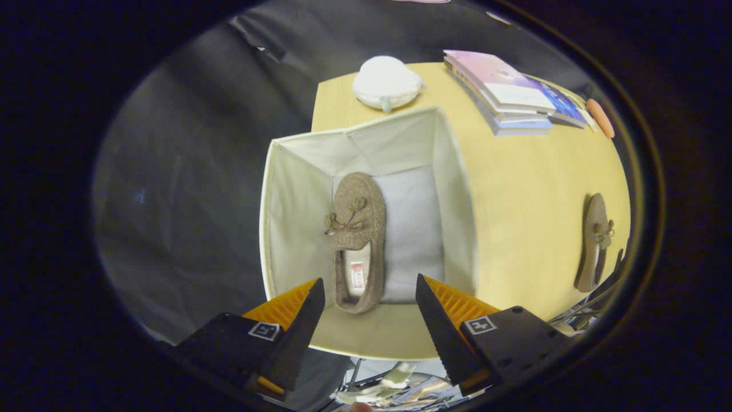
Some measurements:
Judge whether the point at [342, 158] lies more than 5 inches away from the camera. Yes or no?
Yes

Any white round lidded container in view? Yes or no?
Yes

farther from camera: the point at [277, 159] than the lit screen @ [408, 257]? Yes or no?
No lit screen in view

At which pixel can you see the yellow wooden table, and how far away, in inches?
[532, 206], 9.6 inches

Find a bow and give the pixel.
[355, 226]

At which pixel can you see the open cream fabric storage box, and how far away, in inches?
[286, 199], 8.5 inches

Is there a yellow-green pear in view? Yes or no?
No

